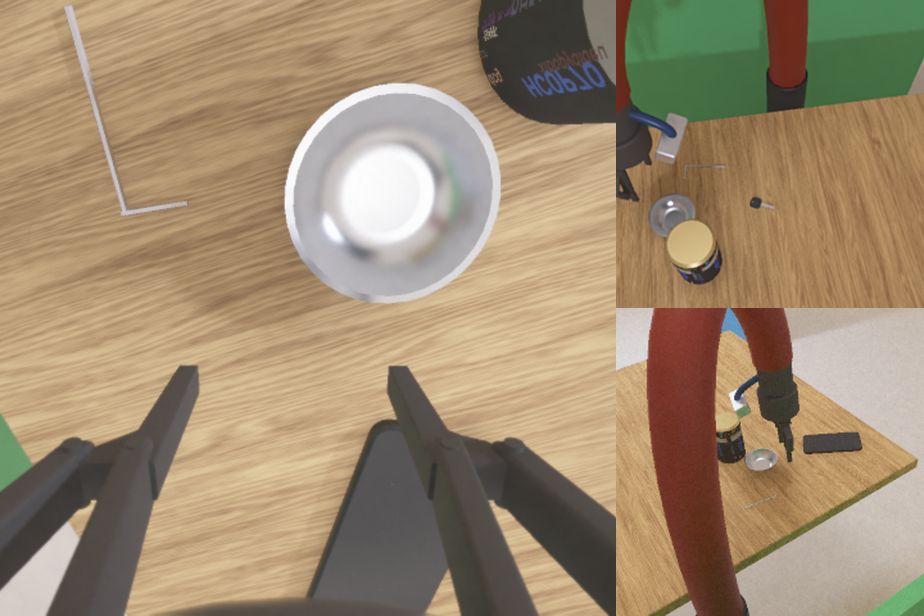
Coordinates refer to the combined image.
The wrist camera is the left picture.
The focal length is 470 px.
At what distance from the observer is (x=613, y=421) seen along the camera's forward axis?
24.6 cm

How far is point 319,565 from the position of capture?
0.27m

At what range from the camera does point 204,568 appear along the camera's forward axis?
27.2 cm

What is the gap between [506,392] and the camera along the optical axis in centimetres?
23.8

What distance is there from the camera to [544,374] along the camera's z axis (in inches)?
9.25

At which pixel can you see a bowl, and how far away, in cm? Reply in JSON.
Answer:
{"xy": [393, 193], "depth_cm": 19.8}

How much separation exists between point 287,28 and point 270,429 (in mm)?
179

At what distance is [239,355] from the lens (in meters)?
0.23

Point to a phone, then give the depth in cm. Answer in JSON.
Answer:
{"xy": [383, 532], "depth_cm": 25.6}

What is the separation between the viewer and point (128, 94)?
0.18 metres

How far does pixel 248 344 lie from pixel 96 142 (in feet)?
0.35

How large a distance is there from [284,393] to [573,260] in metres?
0.15

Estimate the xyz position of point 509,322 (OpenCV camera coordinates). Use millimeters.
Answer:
(94, 7, 225)

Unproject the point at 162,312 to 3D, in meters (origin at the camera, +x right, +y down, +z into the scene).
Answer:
(-0.067, 0.002, 0.217)

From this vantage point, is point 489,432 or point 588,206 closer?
point 588,206

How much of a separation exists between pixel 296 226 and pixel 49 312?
0.406 ft

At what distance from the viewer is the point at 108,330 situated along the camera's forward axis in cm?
21.9

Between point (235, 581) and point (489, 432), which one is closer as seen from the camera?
point (489, 432)

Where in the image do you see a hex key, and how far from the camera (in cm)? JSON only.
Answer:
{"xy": [104, 132], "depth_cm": 18.7}
